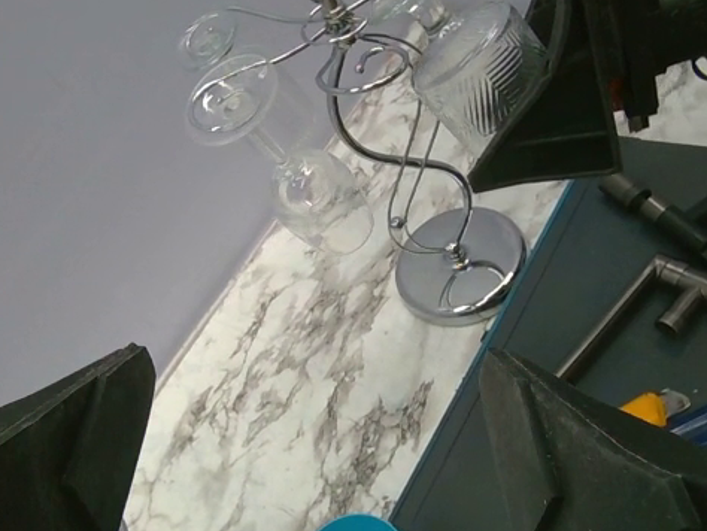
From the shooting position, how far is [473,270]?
0.625 m

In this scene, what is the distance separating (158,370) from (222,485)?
0.661ft

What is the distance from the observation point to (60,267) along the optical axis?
2.051ft

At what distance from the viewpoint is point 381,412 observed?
0.589m

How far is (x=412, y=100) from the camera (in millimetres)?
857

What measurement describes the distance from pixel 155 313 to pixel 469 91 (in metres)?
0.542

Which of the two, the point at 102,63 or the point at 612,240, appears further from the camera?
the point at 102,63

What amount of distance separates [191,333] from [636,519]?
743 millimetres

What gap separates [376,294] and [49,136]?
1.258ft

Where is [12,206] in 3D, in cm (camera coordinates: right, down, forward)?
(-34.0, -5.9, 57.5)

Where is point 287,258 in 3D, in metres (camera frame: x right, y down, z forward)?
(-0.088, -0.008, 0.776)

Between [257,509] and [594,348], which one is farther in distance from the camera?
[257,509]

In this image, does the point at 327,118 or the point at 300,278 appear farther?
the point at 327,118

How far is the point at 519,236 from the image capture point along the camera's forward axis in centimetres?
62.3

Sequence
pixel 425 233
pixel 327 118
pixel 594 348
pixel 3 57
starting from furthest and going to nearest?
pixel 327 118
pixel 425 233
pixel 3 57
pixel 594 348

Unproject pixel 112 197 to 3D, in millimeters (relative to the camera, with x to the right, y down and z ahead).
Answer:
(-271, -76, 653)

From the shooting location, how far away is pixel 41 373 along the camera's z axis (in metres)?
0.632

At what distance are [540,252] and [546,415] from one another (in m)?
0.483

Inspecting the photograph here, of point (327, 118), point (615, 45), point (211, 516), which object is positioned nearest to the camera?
point (615, 45)

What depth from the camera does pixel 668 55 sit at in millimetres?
295

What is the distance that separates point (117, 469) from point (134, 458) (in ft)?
0.041

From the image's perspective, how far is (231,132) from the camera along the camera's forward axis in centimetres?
37.5

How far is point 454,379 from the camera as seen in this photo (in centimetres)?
57.7
